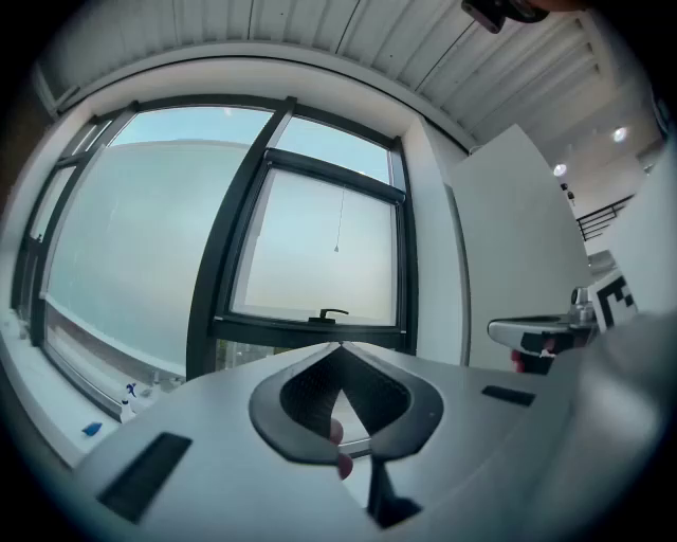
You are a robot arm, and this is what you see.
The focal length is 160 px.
pixel column 222, row 156 depth value (centimetres): 64.6
front-most of pixel column 321, row 179, pixel column 287, row 335: pixel column 287, row 335
farther object (pixel column 369, row 342 | pixel column 398, row 290): pixel column 398, row 290
measured depth of pixel column 316, row 148 (centimetres): 90.7
viewer distance to pixel column 415, row 231 (centimetres): 87.7
